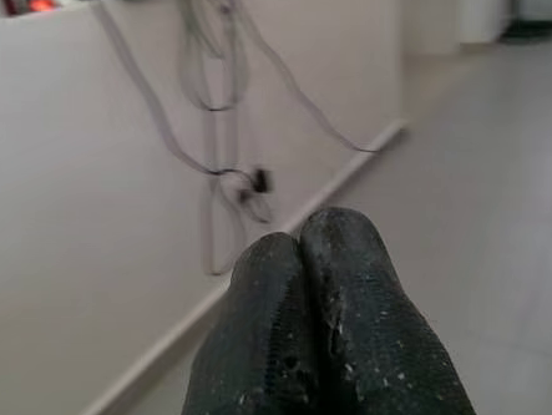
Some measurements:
<question>I'd like the distance from the camera to the spot at pixel (126, 122). Give it in centimeters.</question>
<answer>91.9</answer>
<question>Of the spot at pixel (5, 3) and the spot at pixel (227, 116), which has the smaller depth?</question>
<answer>spot at pixel (5, 3)</answer>
<question>Say how far the spot at pixel (227, 116) is from the spot at pixel (126, 122). Give it in centimeters.</question>
<answer>27.6</answer>
<question>In three-dimensional space, how far apart are the spot at pixel (5, 3) and the spot at pixel (8, 13) in centimeters?</question>
<answer>1.4</answer>
<question>Range to the spot at pixel (101, 3) in centimeters?</question>
<answer>84.0</answer>
<question>Judge whether the spot at pixel (104, 393) lies more than 200 centimeters away from the camera. Return a boolean.</question>
<answer>False</answer>
<question>Which has more distance from the camera: the spot at pixel (8, 13) or the spot at pixel (187, 99)?</question>
<answer>spot at pixel (187, 99)</answer>
